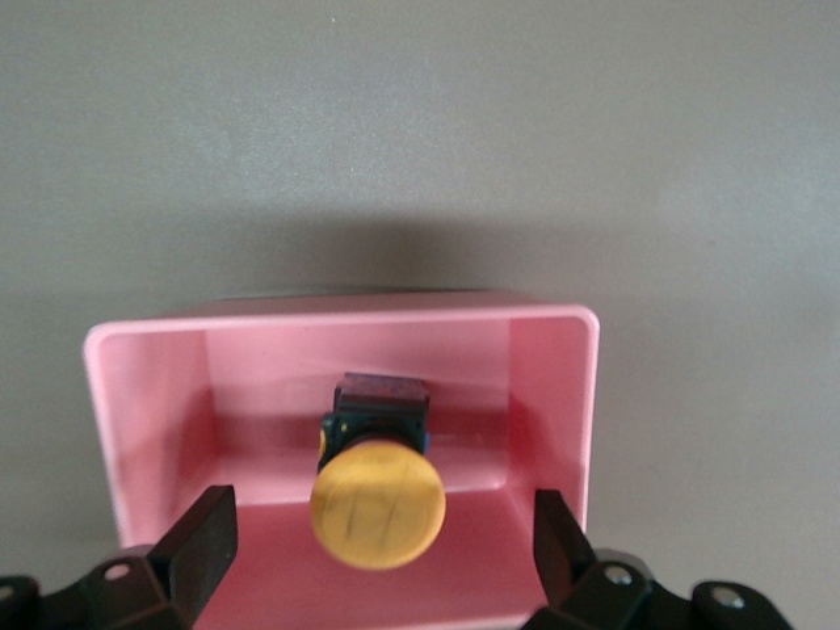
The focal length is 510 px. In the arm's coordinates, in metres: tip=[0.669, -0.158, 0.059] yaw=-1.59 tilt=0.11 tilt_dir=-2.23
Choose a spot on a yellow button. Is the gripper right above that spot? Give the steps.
Yellow button: pixel (377, 502)
Where the gripper would land: (389, 501)
Offset right in the picture: about -0.003 m
Offset up in the picture: about 0.012 m
Picture right, in the arm's axes = (cos(yaw), sin(yaw)) = (cos(-1.59), sin(-1.59)) = (-0.019, -1.000)
Picture up, in the arm's axes = (-sin(yaw), cos(yaw)) = (1.000, -0.019)
Move = offset right * picture right + offset up * picture up = -0.003 * (-0.019, -1.000) + 0.012 * (1.000, -0.019) = (0.012, 0.003) m
New position = tip + move = (0.669, -0.158) + (0.012, 0.003) = (0.681, -0.155) m
Length of the move = sqrt(0.012^2 + 0.003^2) = 0.012 m
Lined up (within 0.02 m)? 0.012 < 0.02, so yes
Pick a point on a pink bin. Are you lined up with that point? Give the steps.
Pink bin: pixel (125, 420)
Where the gripper would land: (389, 501)
Offset right in the picture: about -0.076 m
Offset up in the picture: about 0.034 m
Picture right, in the arm's axes = (cos(yaw), sin(yaw)) = (cos(-1.59), sin(-1.59)) = (-0.019, -1.000)
Picture up, in the arm's axes = (-sin(yaw), cos(yaw)) = (1.000, -0.019)
Move = offset right * picture right + offset up * picture up = -0.076 * (-0.019, -1.000) + 0.034 * (1.000, -0.019) = (0.035, 0.075) m
New position = tip + move = (0.669, -0.158) + (0.035, 0.075) = (0.704, -0.083) m
Length of the move = sqrt(0.035^2 + 0.075^2) = 0.083 m
Lined up (within 0.02 m)? 0.083 >= 0.02, so no
